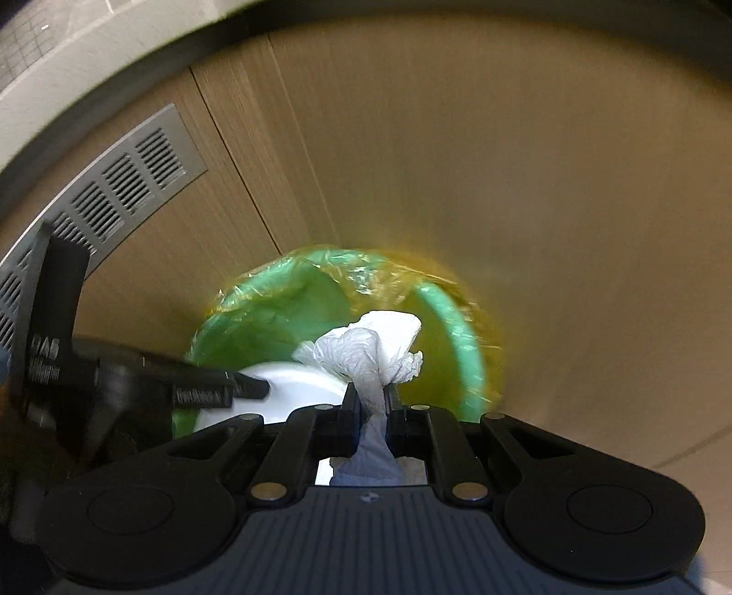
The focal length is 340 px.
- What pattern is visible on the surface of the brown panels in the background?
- Woodgrain
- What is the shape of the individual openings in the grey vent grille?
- Narrow, elongated slots
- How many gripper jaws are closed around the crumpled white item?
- Two jaws
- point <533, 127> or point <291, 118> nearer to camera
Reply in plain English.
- Of point <533, 127> and point <291, 118>, the one in front from the camera's view is point <533, 127>.
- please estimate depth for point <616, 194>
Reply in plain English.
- Point <616, 194> appears at a camera distance of 0.115 meters.
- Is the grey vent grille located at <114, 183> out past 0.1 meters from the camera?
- Yes.
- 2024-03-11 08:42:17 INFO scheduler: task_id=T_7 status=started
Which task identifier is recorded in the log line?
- The recorded task identifier is T_7.
